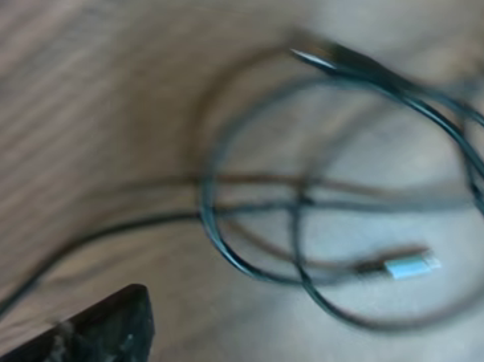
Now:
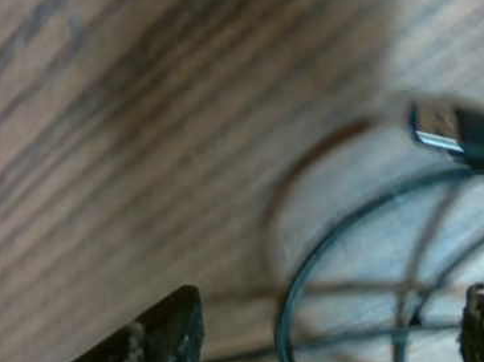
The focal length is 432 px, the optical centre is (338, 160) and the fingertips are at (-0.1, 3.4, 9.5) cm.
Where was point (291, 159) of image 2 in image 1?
[216, 75]
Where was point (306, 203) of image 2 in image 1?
[227, 108]
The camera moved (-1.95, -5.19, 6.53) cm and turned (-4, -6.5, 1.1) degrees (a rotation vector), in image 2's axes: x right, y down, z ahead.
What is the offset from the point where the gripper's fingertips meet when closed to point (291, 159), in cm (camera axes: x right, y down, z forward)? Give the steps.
Match in image 1: (216, 75)
Lens distortion: small
Without the rotation = (216, 75) rotated by (4, 6.5, -1.1) degrees = (264, 48)
Shift in y = 48 - 159 = -111 px
Pixels from centre = 48 - 160 = -112 px
Depth = (focal length * move down - pixels from centre * move ahead) / shift = (432 * (-5.19) - (-112) * 6.53) / (-111) = (-2242.08 - (-731.36)) / (-111) = -1510.72 / (-111) = 13.6 cm
Right of the camera = (x - centre x) * depth / focal length = (291 - 338) * 13.6 / 432 = -1.5 cm
Down from the camera = (y - centre y) * depth / focal length = (159 - 160) * 13.6 / 432 = 0.0 cm
From the fingertips = (right, down, depth) - fingertips = (-1.5, 0.0, 13.6) - (-0.1, 3.4, 9.5) = (-1.4, -3.4, 4.1) cm
If I closed now, would that point be between the fingertips? no
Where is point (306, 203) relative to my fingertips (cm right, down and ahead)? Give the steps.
Match in image 1: (227, 108)
Lens distortion: small
Without the rotation = (227, 108) rotated by (4, 6.5, -1.1) degrees = (276, 80)
Shift in y = 80 - 203 = -123 px
Pixels from centre = 80 - 160 = -80 px
Depth = (focal length * move down - pixels from centre * move ahead) / shift = (432 * (-5.19) - (-80) * 6.53) / (-123) = (-2242.08 - (-522.4)) / (-123) = -1719.68 / (-123) = 14.0 cm
Right of the camera = (x - centre x) * depth / focal length = (306 - 338) * 14.0 / 432 = -1.0 cm
Down from the camera = (y - centre y) * depth / focal length = (203 - 160) * 14.0 / 432 = 1.4 cm
From the fingertips = (right, down, depth) - fingertips = (-1.0, 1.4, 14.0) - (-0.1, 3.4, 9.5) = (-0.9, -2.0, 4.5) cm
If I closed now, would that point be between the fingertips? no
